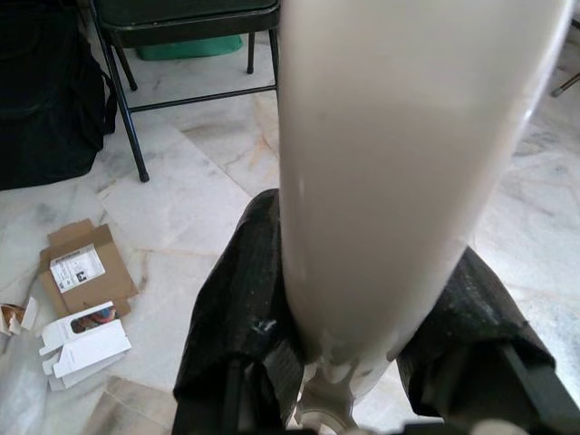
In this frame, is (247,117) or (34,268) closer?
(34,268)

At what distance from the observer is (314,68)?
57 millimetres

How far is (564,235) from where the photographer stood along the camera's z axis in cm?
98.0

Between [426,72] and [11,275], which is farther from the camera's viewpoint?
[11,275]

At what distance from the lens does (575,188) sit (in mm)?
1085

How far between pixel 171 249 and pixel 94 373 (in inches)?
11.77

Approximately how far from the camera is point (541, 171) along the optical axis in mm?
1115

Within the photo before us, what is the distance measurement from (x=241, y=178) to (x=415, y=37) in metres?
0.982

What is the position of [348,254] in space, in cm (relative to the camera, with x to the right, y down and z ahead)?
(1.1, 0.7, 6.8)

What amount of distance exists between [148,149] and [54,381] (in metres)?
0.631

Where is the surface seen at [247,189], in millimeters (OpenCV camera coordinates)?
(-113, -65, 998)

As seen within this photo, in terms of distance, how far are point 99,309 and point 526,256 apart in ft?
3.344

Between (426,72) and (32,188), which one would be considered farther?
(32,188)

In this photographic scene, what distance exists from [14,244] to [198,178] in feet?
1.509

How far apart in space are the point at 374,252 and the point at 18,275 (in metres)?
0.997

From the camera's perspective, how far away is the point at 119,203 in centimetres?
94.9

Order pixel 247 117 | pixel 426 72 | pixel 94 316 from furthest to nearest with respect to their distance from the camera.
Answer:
pixel 247 117, pixel 94 316, pixel 426 72

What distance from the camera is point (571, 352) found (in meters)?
0.798

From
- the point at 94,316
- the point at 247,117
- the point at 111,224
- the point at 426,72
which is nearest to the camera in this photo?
the point at 426,72

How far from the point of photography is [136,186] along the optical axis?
98.5 centimetres

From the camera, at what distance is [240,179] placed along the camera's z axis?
1018 millimetres

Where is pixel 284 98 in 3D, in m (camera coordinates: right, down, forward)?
(-0.001, -0.020, 0.063)

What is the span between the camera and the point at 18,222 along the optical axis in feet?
2.960
